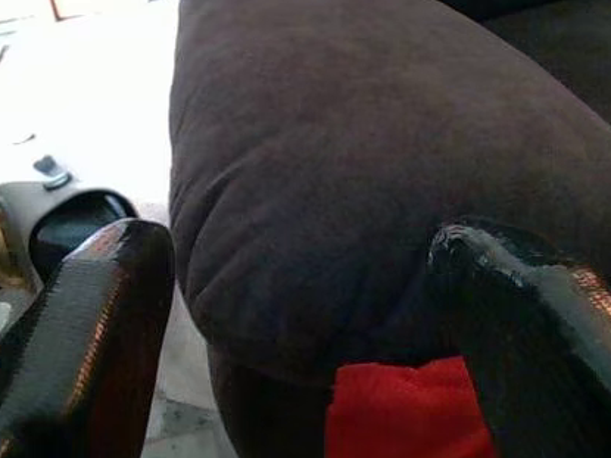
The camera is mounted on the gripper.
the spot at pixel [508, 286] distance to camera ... 0.08 metres.
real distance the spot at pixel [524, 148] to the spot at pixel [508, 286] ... 0.20 metres.
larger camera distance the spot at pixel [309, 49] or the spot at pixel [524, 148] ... The spot at pixel [309, 49].
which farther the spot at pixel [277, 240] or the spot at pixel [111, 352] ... The spot at pixel [277, 240].
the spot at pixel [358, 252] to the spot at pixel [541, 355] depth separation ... 0.16 metres.
